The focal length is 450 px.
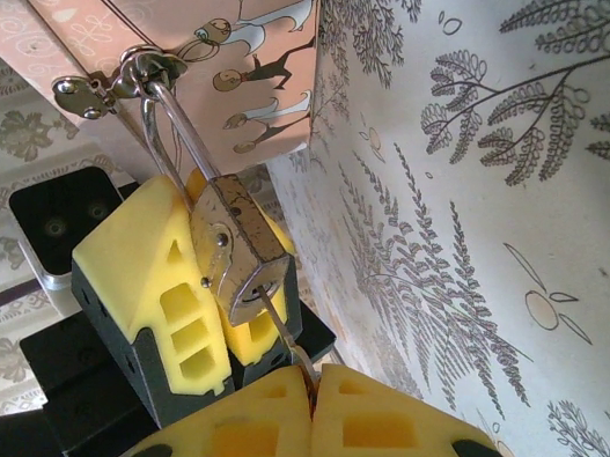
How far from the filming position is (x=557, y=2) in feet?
0.180

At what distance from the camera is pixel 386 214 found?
15.6cm

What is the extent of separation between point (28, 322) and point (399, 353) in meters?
0.608

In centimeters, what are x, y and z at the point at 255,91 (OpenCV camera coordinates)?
(-1.8, -5.0, 16.4)

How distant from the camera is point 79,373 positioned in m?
0.154

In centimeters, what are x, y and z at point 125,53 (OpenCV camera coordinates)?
(-4.9, -4.8, 12.2)

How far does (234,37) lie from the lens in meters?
0.133

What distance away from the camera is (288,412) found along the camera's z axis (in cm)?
7.2

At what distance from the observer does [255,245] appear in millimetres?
97

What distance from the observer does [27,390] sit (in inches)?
25.45

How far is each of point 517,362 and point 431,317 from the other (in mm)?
49

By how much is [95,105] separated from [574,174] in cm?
12.8

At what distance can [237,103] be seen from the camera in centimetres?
16.7

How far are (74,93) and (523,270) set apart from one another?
12.3 centimetres

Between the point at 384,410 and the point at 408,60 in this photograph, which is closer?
the point at 384,410

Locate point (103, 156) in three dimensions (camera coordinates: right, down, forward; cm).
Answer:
(-27.7, -9.9, 61.7)

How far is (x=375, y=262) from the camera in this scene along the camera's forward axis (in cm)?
19.7

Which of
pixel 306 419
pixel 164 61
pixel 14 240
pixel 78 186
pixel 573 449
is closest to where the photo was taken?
pixel 306 419

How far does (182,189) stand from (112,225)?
0.023 meters

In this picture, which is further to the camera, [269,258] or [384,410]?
[269,258]

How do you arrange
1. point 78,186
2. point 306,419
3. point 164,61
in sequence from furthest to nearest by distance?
1. point 78,186
2. point 164,61
3. point 306,419

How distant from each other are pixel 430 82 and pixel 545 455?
88 millimetres

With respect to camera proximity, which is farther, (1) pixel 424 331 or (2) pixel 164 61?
(1) pixel 424 331
